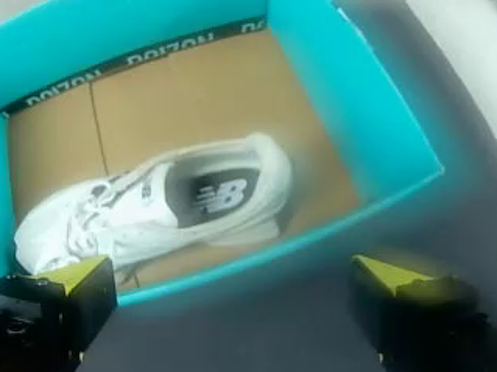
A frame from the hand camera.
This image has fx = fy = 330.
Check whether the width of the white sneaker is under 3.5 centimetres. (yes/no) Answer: no
